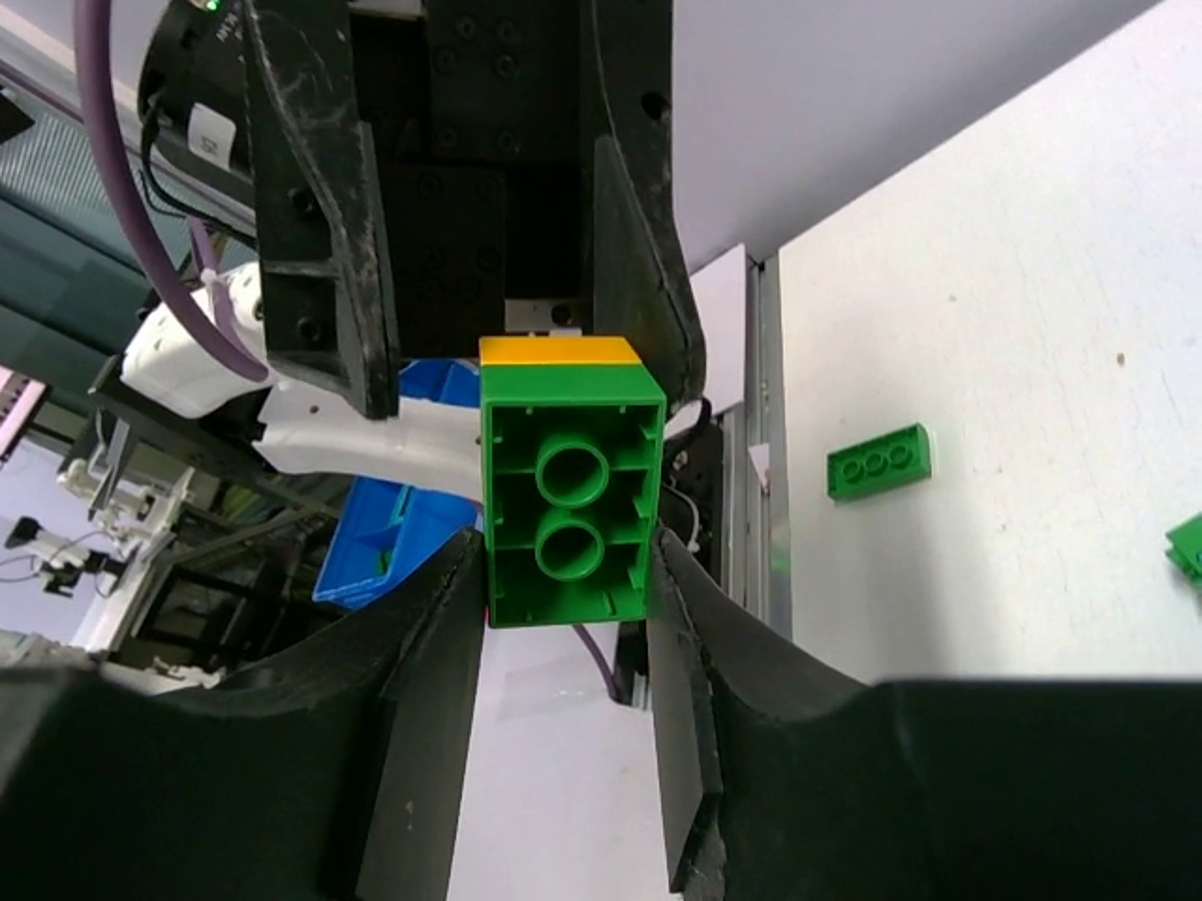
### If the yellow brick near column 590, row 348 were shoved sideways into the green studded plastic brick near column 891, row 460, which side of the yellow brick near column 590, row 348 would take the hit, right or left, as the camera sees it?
right

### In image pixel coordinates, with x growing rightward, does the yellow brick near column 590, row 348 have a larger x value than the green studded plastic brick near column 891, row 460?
no

